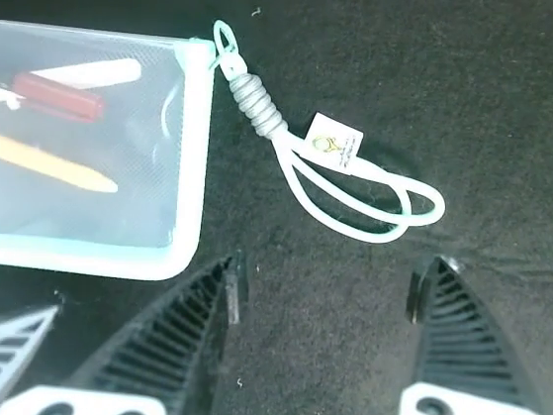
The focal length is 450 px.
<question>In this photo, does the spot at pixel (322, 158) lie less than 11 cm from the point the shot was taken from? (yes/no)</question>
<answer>No.</answer>
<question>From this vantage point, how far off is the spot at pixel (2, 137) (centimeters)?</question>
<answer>Approx. 24.7 cm.</answer>
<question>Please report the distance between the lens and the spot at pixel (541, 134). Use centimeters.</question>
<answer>Approx. 25.9 cm.</answer>
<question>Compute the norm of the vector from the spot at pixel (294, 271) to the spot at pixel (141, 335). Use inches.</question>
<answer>Approx. 6.9 in.</answer>
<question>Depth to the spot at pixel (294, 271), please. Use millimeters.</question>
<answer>Approx. 267 mm.</answer>
